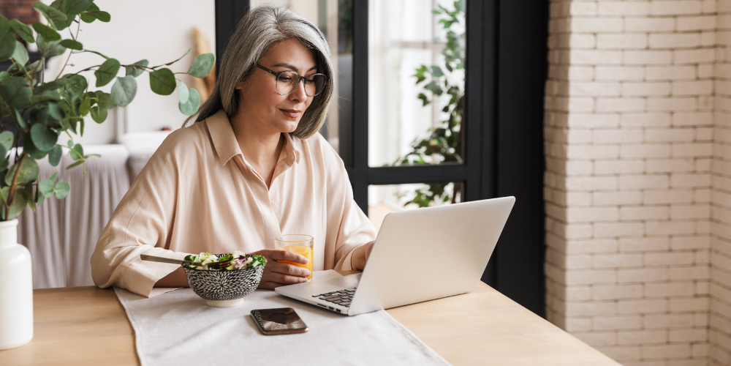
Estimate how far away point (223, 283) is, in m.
1.273
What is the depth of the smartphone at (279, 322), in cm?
119.2
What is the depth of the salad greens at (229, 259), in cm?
130.9
